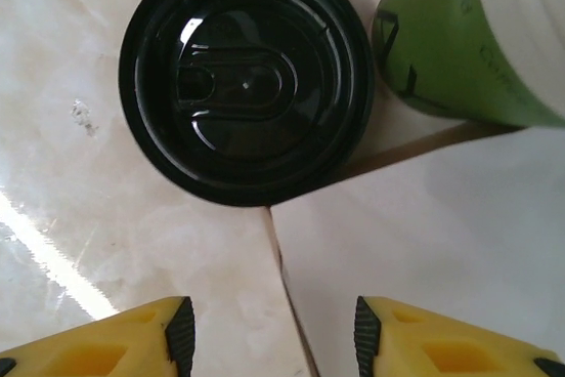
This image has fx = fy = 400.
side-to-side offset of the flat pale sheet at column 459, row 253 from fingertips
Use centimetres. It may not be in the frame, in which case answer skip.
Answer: right: 9.1 cm
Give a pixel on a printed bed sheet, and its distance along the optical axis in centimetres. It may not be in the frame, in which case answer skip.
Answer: skip
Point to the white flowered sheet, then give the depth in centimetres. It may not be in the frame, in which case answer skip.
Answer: skip
